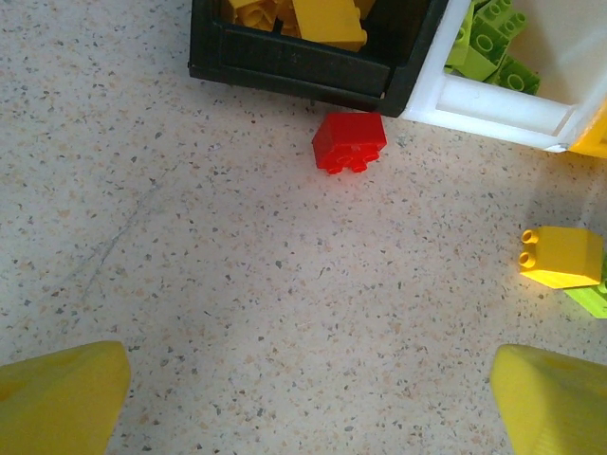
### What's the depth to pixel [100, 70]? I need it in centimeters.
20.2 centimeters.

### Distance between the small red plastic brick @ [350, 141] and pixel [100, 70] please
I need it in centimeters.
14.4 centimeters.

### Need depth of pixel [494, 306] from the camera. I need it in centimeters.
23.1 centimeters.

